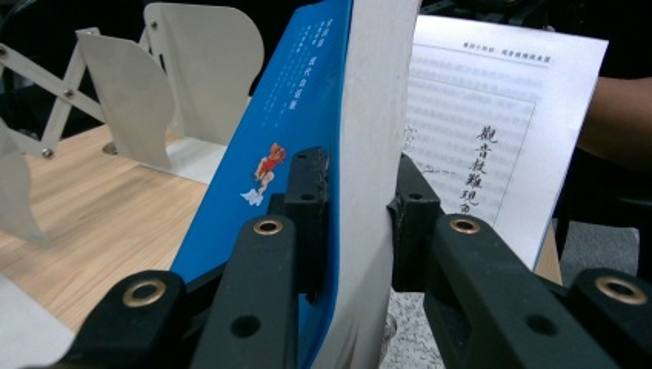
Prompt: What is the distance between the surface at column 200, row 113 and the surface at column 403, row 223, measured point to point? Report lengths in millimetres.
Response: 412 mm

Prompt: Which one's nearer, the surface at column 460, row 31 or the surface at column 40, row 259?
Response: the surface at column 460, row 31

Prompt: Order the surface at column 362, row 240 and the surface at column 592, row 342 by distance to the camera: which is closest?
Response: the surface at column 592, row 342

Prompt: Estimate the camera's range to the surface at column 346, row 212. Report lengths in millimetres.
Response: 81 mm

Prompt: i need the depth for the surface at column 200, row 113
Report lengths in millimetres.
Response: 438 mm

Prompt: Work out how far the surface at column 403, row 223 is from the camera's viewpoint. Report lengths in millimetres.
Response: 84 mm

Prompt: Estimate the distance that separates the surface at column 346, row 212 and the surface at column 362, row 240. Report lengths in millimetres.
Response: 8 mm

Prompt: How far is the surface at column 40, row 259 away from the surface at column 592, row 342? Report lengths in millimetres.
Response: 356 mm

